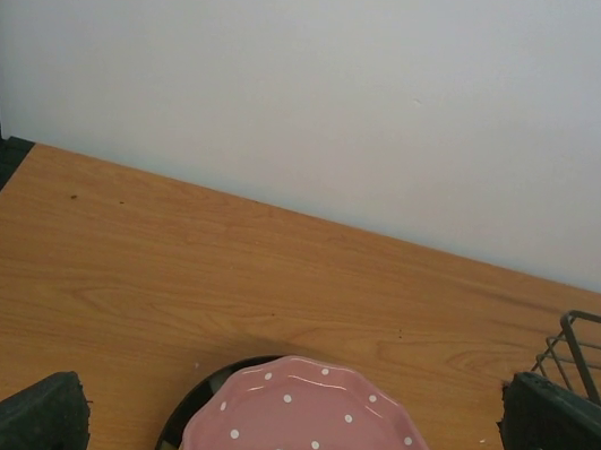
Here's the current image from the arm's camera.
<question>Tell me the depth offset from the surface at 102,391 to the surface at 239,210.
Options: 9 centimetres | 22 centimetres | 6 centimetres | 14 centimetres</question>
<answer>22 centimetres</answer>
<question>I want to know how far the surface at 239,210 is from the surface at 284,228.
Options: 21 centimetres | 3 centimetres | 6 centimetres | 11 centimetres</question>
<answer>6 centimetres</answer>
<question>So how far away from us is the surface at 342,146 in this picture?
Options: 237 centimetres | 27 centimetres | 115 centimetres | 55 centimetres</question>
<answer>55 centimetres</answer>
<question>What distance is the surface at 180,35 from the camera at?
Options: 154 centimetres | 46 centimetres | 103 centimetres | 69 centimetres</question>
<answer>46 centimetres</answer>
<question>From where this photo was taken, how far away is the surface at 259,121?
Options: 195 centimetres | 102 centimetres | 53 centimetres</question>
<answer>53 centimetres</answer>
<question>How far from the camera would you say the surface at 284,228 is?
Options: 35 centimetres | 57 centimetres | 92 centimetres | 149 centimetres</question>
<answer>57 centimetres</answer>
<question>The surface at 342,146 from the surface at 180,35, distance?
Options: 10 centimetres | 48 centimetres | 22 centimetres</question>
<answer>22 centimetres</answer>
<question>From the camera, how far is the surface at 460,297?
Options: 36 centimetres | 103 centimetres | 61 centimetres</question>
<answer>61 centimetres</answer>
